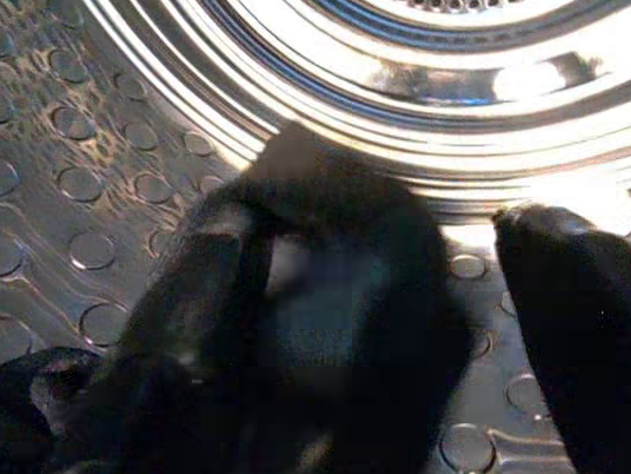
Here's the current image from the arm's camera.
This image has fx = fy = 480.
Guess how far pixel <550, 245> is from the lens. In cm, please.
Depth: 7.8 cm.

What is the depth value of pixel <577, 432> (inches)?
Close to 2.8 in.

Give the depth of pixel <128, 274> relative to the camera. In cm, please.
The camera is 22.3 cm from pixel <128, 274>.

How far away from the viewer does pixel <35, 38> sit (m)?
Depth: 0.293 m.

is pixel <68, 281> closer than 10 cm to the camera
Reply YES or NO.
NO

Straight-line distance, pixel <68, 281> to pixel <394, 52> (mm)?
Roughly 299 mm.

